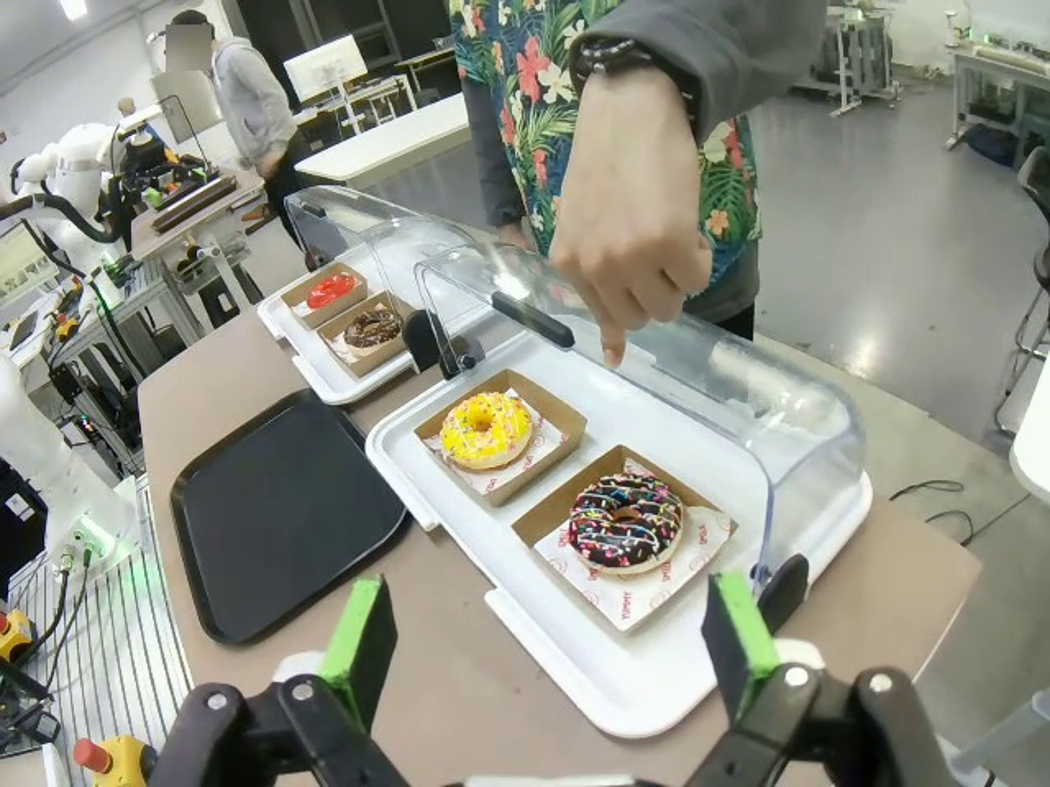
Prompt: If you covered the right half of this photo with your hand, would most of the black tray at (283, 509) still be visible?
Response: yes

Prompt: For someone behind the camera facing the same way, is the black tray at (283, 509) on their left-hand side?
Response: yes

